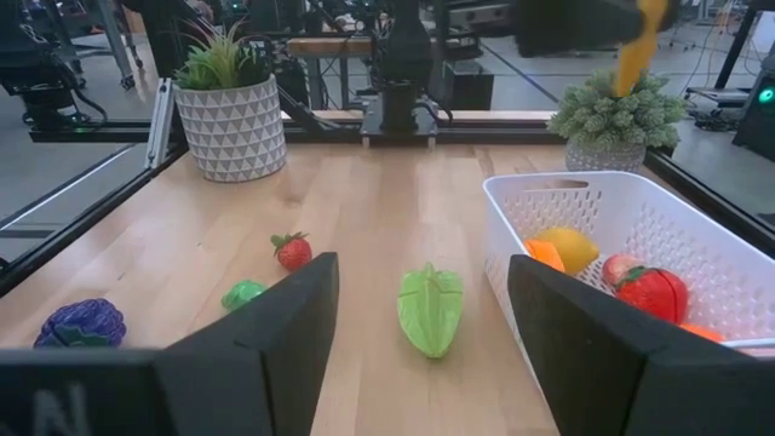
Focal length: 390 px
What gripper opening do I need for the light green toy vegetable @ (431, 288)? Roughly 4.8 cm
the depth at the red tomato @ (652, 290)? Roughly 29.0 cm
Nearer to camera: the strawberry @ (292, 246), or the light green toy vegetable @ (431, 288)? The light green toy vegetable
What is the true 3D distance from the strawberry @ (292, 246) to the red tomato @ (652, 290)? Roughly 29.6 cm
